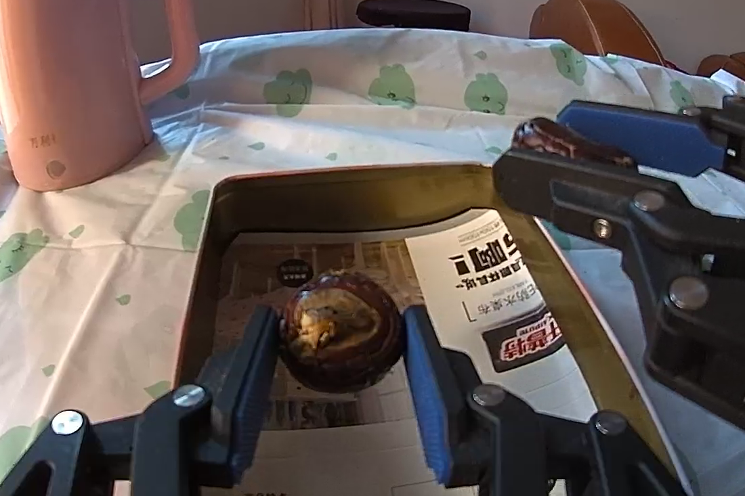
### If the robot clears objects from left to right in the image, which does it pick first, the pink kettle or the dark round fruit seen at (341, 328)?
the pink kettle

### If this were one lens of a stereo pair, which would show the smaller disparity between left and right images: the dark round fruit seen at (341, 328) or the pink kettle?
the pink kettle

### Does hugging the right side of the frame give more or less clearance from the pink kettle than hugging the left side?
more

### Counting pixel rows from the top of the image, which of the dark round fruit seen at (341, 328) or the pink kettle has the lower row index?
the pink kettle

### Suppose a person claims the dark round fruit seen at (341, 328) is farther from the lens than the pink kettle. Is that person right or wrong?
wrong

